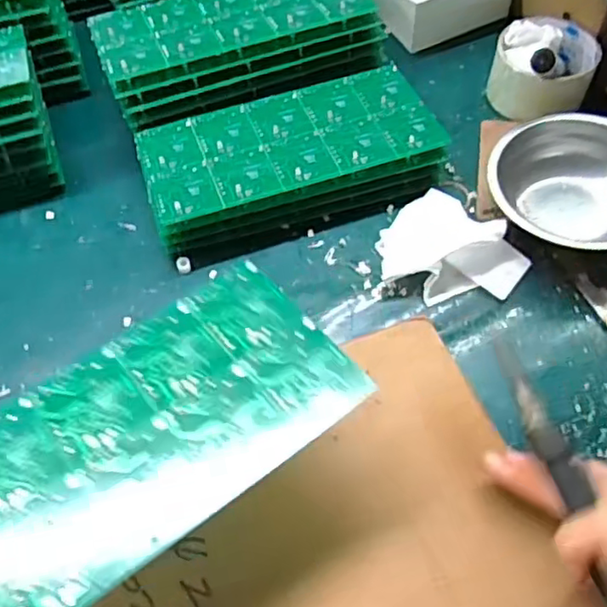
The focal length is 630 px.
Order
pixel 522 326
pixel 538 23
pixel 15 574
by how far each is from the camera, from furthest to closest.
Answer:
pixel 538 23
pixel 522 326
pixel 15 574

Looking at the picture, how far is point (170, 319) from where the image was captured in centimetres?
32.9

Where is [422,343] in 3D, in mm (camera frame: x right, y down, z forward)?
(77, 26, 410)

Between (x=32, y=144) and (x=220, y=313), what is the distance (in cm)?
26.3

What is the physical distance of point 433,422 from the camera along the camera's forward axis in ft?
1.241

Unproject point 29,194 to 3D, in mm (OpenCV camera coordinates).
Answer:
(-226, -90, 512)

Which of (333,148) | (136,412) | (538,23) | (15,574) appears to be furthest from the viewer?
(538,23)

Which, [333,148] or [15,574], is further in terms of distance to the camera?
[333,148]

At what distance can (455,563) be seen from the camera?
33.4cm

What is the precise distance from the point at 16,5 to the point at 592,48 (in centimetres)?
49.9

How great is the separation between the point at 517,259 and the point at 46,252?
361 mm

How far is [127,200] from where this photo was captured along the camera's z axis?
0.517 m

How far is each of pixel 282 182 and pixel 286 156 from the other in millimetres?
28

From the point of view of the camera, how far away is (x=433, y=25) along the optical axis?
604mm

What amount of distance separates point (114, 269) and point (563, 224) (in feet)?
1.138

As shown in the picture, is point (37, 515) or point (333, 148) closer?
point (37, 515)

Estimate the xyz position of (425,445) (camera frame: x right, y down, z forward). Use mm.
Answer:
(72, 84, 370)

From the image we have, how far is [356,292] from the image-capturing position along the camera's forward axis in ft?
1.505

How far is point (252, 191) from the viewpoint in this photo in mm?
461

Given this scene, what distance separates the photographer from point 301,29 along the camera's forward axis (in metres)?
0.517

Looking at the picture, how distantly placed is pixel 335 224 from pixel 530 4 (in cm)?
31.0

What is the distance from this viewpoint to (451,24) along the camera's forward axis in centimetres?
61.9

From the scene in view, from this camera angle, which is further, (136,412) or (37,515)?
(136,412)
